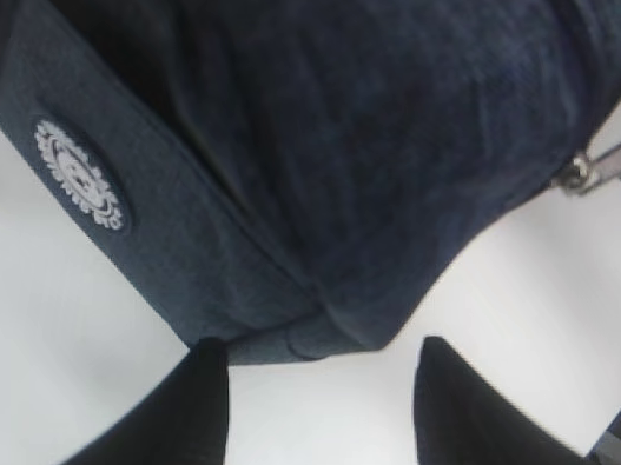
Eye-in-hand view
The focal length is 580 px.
From where the picture was taken, point [97, 458] is about 77 mm away.
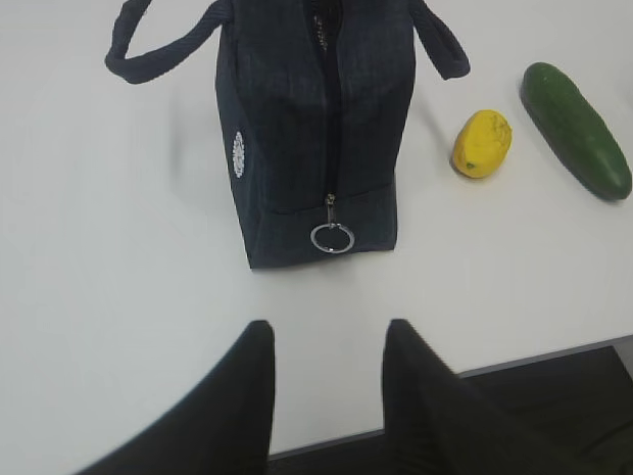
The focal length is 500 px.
From where the picture was taken, the bag at [310, 117] is about 305 mm away.
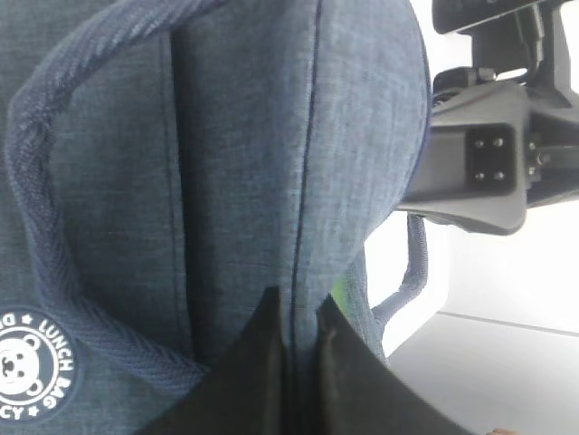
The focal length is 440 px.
From where the picture was taken, point [574, 220] is about 896 mm away.
